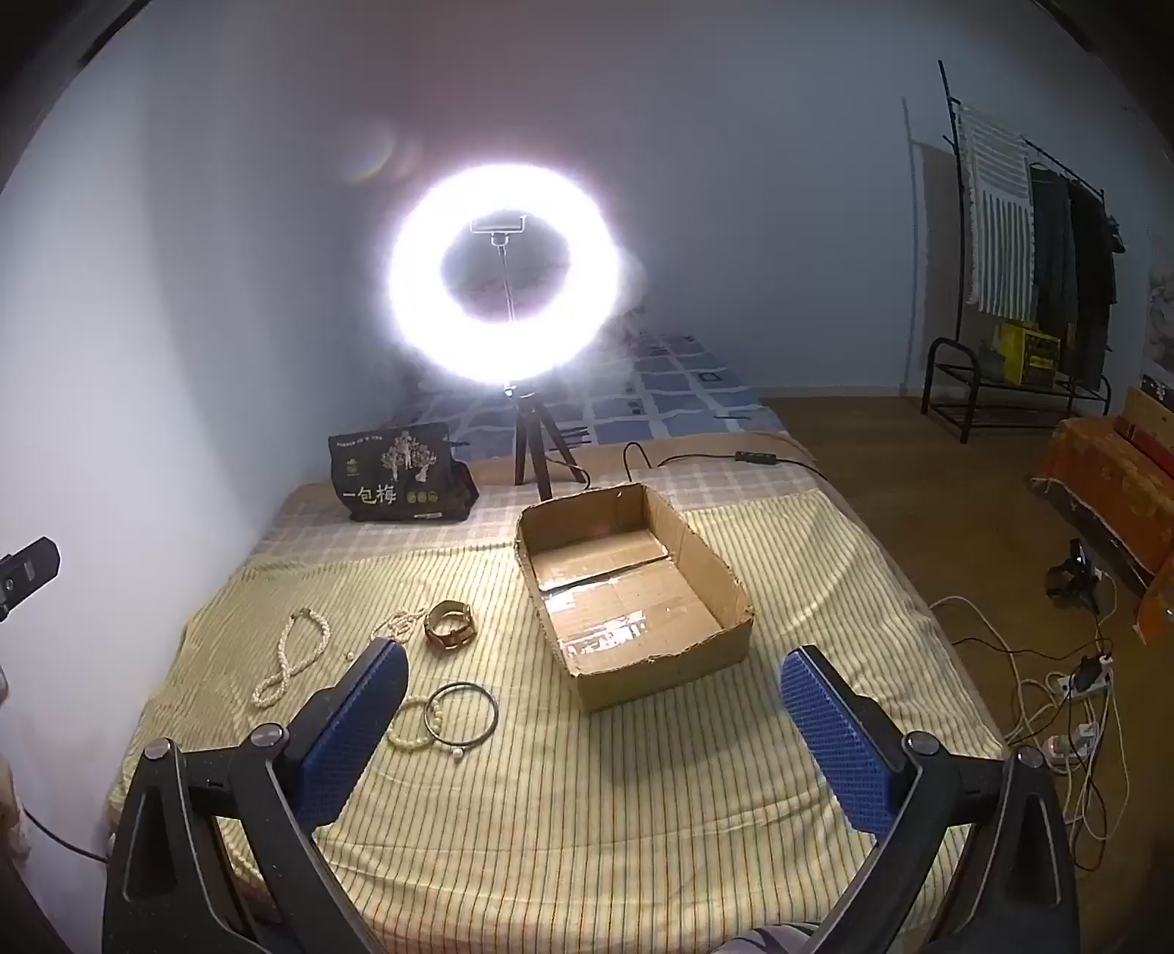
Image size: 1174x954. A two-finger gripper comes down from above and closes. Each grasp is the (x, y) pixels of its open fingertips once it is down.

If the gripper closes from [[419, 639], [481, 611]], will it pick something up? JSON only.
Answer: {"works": true}

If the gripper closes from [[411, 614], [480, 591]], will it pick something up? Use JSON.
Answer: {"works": false, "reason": "slips"}

